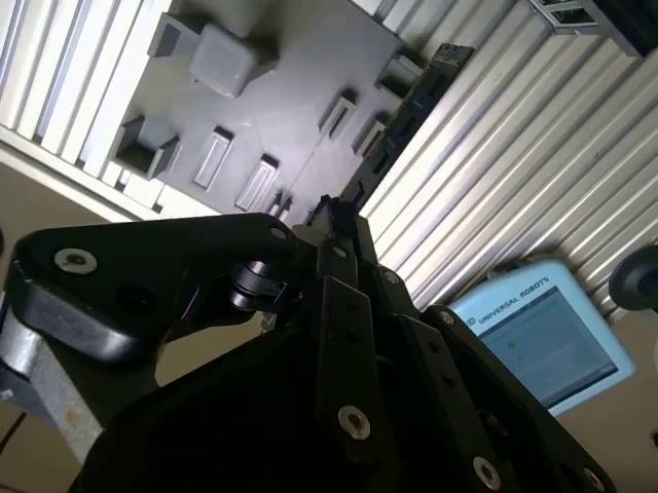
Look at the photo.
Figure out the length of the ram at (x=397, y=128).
Looks like 6.9 cm.
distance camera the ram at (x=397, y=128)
15.5 cm.
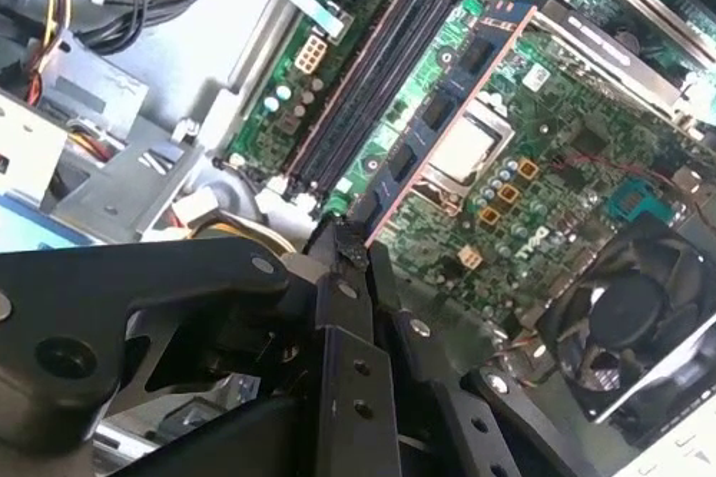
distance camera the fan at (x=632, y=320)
28.9 cm.
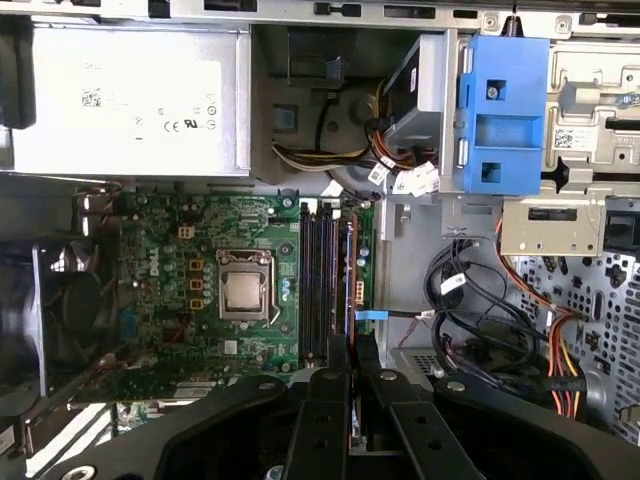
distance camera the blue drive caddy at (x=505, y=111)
20.9 cm.
